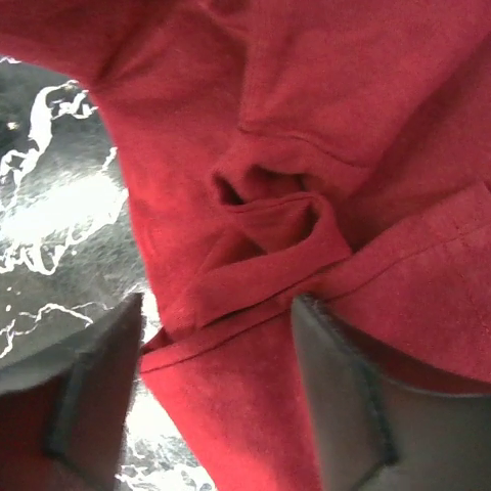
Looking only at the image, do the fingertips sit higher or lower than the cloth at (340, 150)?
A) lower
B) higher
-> A) lower
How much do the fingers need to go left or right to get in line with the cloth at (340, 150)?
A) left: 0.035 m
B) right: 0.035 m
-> B) right: 0.035 m
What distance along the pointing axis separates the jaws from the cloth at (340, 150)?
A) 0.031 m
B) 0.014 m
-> B) 0.014 m
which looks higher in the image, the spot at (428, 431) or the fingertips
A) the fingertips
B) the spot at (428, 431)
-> A) the fingertips
